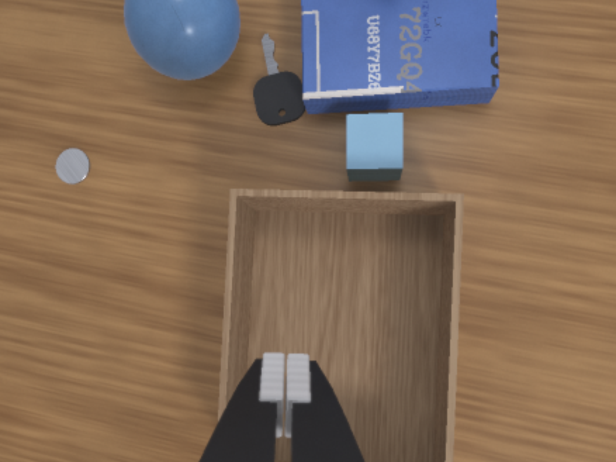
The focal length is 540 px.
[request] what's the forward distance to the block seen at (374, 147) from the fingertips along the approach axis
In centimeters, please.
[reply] approximately 13.7 centimetres
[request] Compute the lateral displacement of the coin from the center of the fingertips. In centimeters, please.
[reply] left 12.2 centimetres
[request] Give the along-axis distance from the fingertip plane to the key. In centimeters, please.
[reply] approximately 18.3 centimetres
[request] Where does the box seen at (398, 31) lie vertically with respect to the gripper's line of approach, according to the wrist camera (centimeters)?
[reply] up 7.4 centimetres
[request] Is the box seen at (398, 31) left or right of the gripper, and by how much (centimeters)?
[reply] right 5.2 centimetres
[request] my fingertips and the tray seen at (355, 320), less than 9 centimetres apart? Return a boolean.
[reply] false
